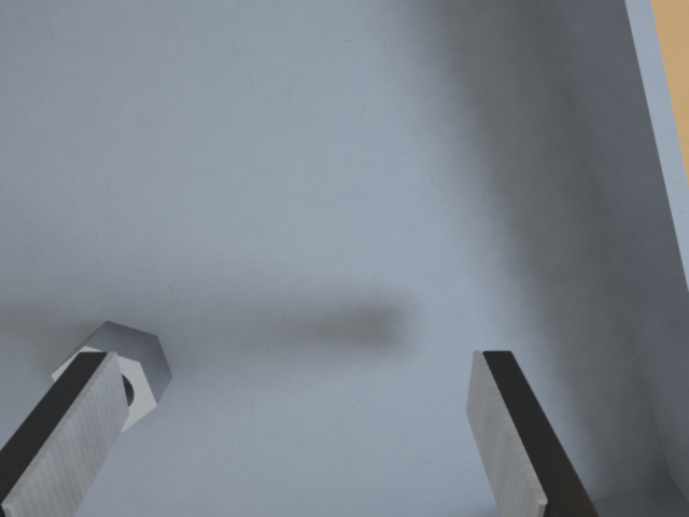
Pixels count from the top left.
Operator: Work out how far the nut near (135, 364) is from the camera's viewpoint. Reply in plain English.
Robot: I'd estimate 13.9cm.
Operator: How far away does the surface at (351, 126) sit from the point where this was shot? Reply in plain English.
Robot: Depth: 12.5cm.
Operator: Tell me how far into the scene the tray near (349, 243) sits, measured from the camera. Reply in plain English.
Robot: I'd estimate 13.8cm.
